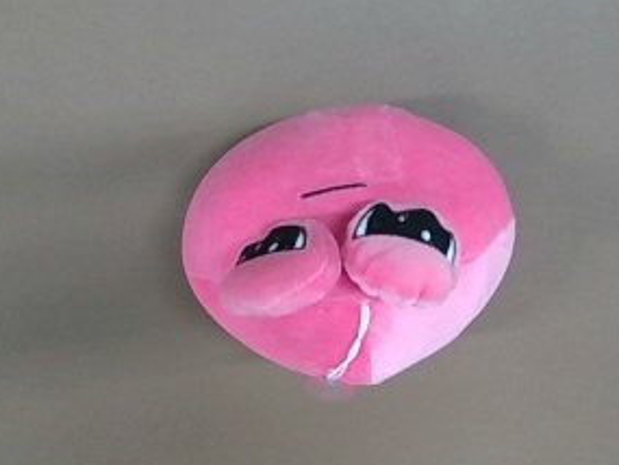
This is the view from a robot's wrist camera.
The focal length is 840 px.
Question: Determine the distance from the spot at column 396, row 407 to the spot at column 261, row 11. [mm]
Answer: About 284 mm apart.

Question: need distance the spot at column 279, row 344 to the spot at column 107, row 183
[mm]
Answer: About 187 mm apart.

Question: Determine whether the spot at column 233, row 244 is positioned farther from the camera than the spot at column 190, row 42.
Answer: no

Question: Hey, which is nearer the camera, the spot at column 218, row 257 or the spot at column 261, row 11?
Answer: the spot at column 218, row 257

Question: The spot at column 107, row 183 — depth in mm?
Answer: The spot at column 107, row 183 sits about 560 mm away.

